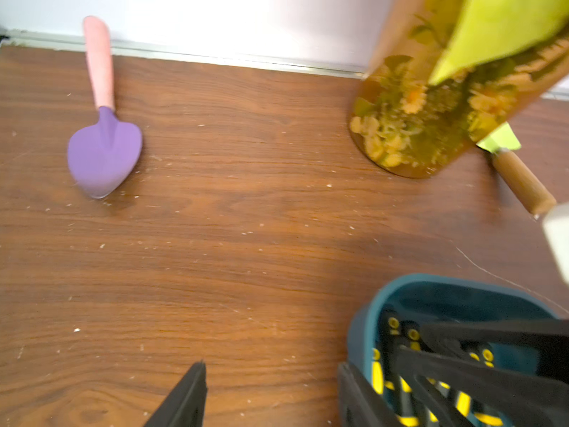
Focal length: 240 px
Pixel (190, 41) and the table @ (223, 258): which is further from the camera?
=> pixel (190, 41)
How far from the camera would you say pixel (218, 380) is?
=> ~188 mm
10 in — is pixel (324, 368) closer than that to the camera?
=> yes
